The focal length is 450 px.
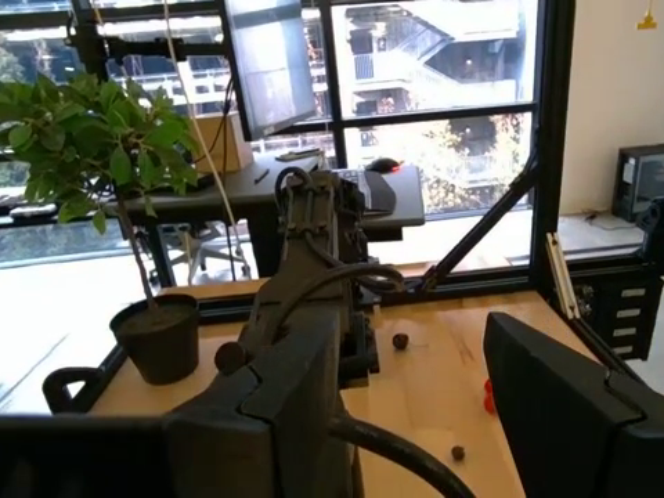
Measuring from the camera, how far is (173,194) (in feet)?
3.81

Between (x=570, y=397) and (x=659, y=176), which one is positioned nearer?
(x=570, y=397)

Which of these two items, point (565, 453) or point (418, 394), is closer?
point (565, 453)

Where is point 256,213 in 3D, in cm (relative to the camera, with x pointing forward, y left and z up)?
(109.7, 17.7, 8.4)

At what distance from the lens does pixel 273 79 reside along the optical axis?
3.674 feet

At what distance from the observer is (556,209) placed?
0.73m

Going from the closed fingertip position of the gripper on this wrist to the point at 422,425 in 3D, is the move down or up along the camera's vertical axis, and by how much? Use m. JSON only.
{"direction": "down", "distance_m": 0.195}

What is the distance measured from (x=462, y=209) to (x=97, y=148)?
10.647 feet

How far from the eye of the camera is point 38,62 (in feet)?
10.29

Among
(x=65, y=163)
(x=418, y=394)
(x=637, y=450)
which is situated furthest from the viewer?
(x=418, y=394)

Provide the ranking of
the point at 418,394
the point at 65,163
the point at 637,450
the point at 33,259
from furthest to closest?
the point at 33,259 → the point at 418,394 → the point at 65,163 → the point at 637,450

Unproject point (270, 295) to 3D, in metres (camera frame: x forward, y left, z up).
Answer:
(0.310, 0.041, -0.032)

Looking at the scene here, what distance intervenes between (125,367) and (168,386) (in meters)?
0.11

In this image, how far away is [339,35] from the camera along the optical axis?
3.15m

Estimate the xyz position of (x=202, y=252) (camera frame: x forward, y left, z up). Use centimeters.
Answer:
(289.6, 80.2, -2.3)

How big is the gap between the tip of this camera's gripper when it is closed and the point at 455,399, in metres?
0.51

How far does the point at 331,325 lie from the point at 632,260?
0.92 m

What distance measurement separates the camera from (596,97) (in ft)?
9.77

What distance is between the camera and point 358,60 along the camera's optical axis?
10.484 feet

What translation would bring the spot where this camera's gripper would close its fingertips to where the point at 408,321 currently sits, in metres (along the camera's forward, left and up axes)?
(0.651, -0.112, -0.104)

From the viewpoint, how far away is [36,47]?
10.199 ft

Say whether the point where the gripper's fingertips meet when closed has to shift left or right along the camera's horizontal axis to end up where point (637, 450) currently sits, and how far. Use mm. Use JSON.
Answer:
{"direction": "right", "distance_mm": 17}

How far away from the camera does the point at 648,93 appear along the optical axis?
9.674ft

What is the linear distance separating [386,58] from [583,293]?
2802 millimetres

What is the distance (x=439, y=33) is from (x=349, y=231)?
315.6cm

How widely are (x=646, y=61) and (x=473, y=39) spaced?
46.91 inches
